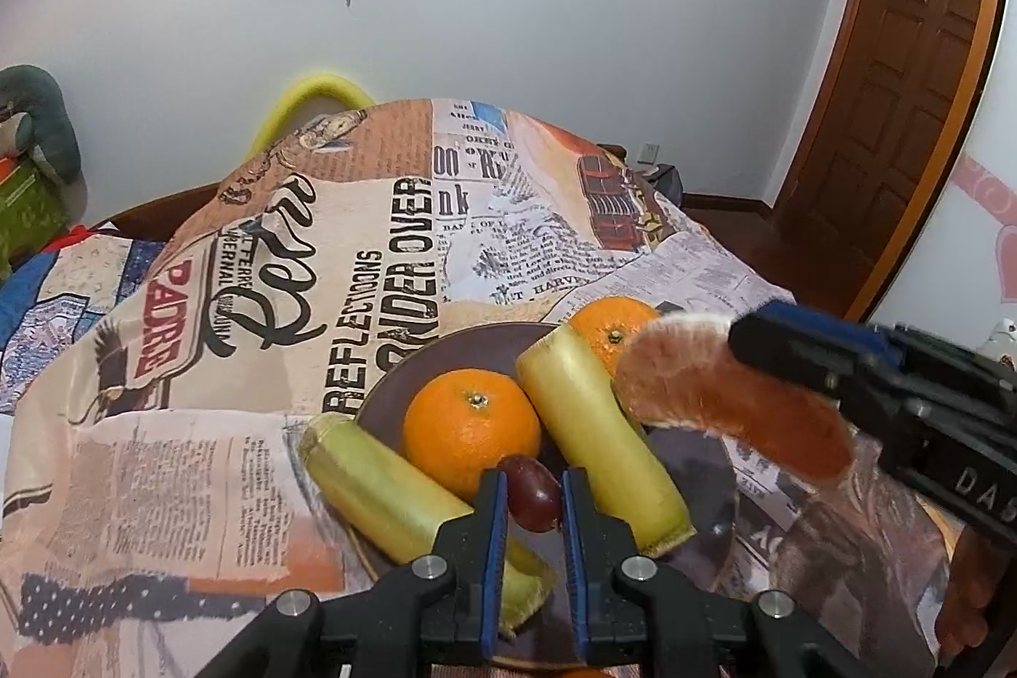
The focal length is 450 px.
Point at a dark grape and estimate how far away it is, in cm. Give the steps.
Position in the image: (531, 491)
Edges: (522, 456), (543, 532)
Size in the image = √((543 - 522)² + (532 - 456)²) = 79 px
Real size ≈ 2.3 cm
Distance from the camera = focal length · real size / size in the image = 450 · 2.3 / 79 = 13.1 cm
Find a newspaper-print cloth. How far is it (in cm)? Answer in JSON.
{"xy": [246, 308], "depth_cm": 27.7}
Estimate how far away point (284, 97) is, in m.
0.996
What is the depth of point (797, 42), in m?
1.401
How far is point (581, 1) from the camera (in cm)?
110.0
